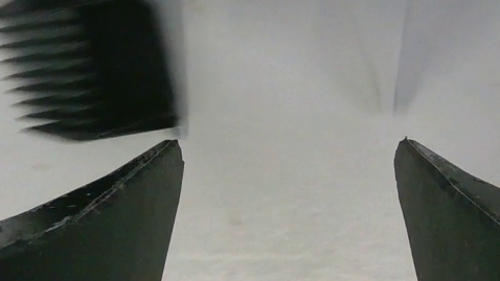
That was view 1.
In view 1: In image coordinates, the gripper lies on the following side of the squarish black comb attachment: right.
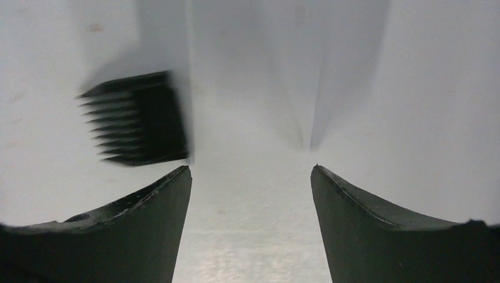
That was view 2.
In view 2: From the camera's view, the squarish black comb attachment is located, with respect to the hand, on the left.
